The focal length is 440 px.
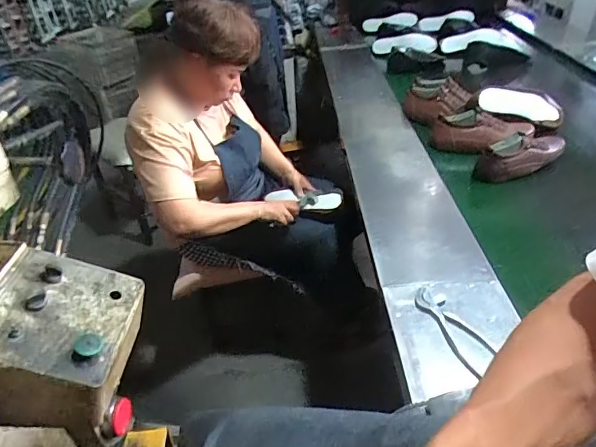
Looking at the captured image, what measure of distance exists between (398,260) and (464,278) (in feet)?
0.428

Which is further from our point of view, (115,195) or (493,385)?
(115,195)

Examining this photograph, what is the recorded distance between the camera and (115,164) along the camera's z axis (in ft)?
5.835

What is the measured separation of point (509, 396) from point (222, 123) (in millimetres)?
1097

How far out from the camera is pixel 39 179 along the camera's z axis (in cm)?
84.5

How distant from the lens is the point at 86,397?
2.200ft

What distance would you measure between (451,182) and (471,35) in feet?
4.280

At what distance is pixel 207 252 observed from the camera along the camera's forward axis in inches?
51.01

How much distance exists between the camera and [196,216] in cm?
108.3

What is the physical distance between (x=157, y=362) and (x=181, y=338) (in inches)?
4.68

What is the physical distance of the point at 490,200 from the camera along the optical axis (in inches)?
47.15

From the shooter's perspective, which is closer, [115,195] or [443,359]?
[443,359]

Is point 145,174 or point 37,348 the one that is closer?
point 37,348

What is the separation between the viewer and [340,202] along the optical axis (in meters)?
1.308

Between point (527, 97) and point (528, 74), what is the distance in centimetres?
115.8

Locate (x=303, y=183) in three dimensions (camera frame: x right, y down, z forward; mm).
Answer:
(15, -131, 1451)

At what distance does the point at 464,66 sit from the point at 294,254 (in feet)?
4.781

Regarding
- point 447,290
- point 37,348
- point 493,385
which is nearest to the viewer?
point 493,385

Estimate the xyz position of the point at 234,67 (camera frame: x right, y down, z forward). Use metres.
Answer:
(-0.163, -0.397, 1.117)

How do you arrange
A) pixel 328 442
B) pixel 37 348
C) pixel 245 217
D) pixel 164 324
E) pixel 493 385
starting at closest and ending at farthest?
pixel 493 385 → pixel 328 442 → pixel 37 348 → pixel 245 217 → pixel 164 324

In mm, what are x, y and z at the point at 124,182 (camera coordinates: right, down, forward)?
(-749, -176, 1856)

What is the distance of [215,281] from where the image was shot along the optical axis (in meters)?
1.351

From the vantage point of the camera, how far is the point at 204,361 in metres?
1.542
